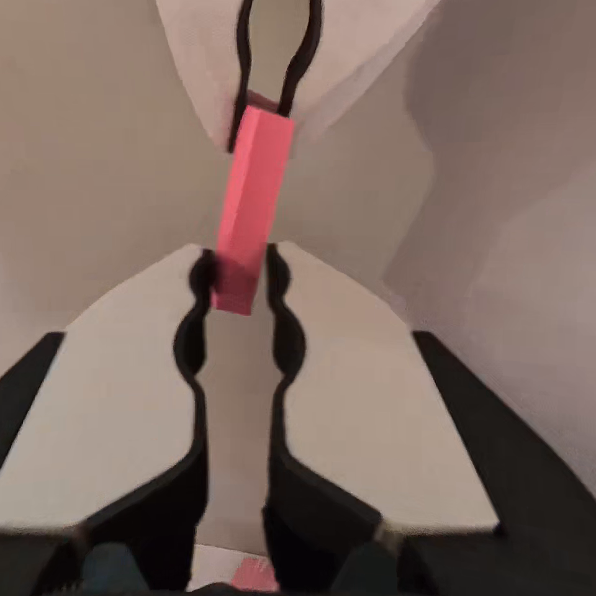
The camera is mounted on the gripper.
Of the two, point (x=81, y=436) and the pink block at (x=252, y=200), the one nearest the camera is point (x=81, y=436).
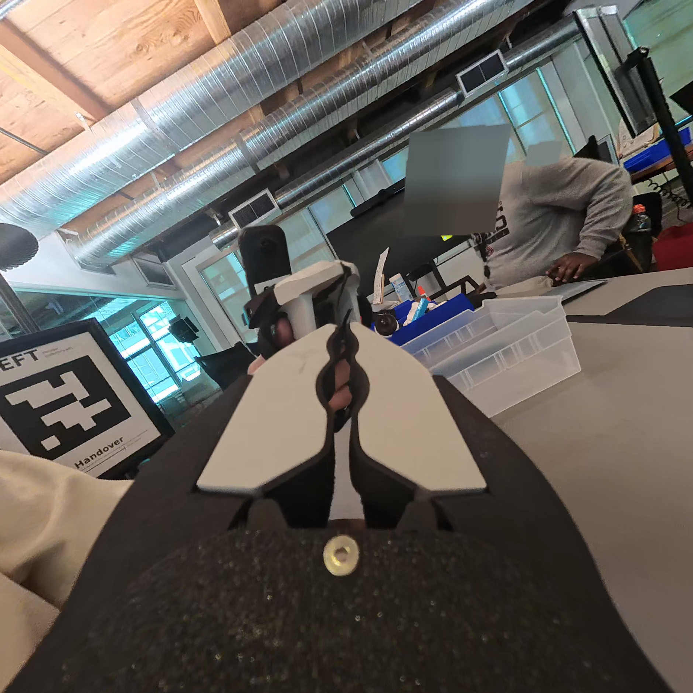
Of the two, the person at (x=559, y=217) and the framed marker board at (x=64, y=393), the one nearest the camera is the framed marker board.
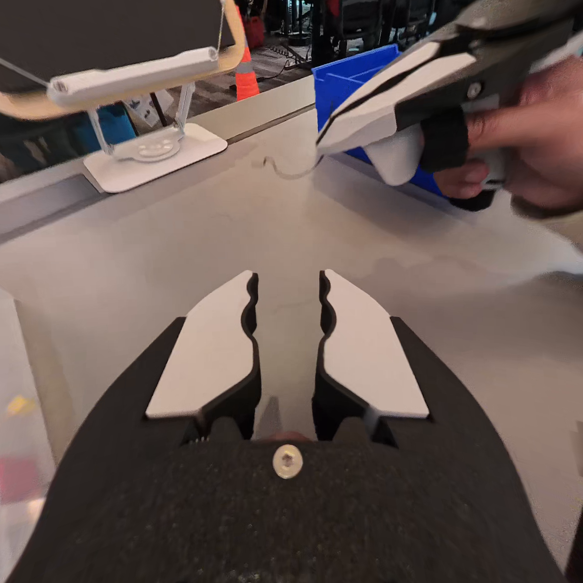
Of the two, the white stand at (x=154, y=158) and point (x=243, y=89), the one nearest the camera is the white stand at (x=154, y=158).
